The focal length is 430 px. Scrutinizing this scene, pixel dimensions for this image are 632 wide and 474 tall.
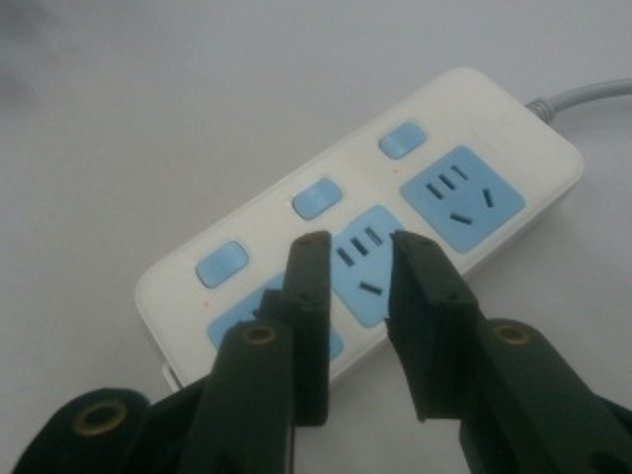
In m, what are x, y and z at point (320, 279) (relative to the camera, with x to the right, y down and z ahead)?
(0.001, 0.008, 0.085)

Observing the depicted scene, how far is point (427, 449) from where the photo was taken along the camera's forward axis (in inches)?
5.94

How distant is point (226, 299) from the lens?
0.146 m

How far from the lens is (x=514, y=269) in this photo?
0.574 ft

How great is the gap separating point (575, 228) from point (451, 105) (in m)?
0.075

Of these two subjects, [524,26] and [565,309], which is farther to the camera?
[524,26]

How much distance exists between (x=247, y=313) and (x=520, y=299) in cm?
10.8

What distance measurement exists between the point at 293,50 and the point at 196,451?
21.8cm

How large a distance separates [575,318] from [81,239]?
20.9 centimetres

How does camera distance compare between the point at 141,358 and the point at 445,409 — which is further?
the point at 141,358

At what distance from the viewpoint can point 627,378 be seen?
157 millimetres

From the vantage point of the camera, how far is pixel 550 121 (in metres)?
0.202

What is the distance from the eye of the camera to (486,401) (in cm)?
6.7

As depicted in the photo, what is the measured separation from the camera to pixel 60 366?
16.9 centimetres

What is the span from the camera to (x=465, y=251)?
148 millimetres

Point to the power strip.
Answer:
[498,127]

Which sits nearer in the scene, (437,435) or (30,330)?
(437,435)

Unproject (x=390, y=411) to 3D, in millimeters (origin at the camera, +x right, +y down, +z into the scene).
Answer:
(27, 64, 156)
